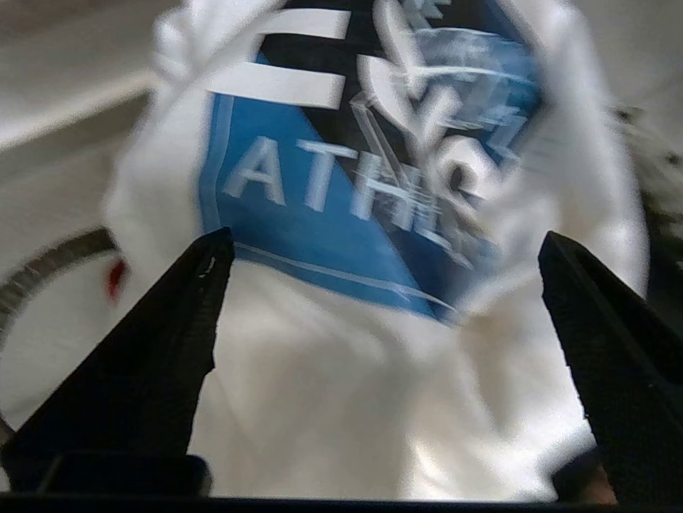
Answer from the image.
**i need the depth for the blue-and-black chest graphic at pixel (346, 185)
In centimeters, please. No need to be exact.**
11

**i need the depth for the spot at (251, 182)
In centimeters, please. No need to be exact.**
11

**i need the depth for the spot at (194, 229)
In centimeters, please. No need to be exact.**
12

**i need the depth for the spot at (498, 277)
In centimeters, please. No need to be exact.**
16

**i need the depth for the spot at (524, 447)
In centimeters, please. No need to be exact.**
14

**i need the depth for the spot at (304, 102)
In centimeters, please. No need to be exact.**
11

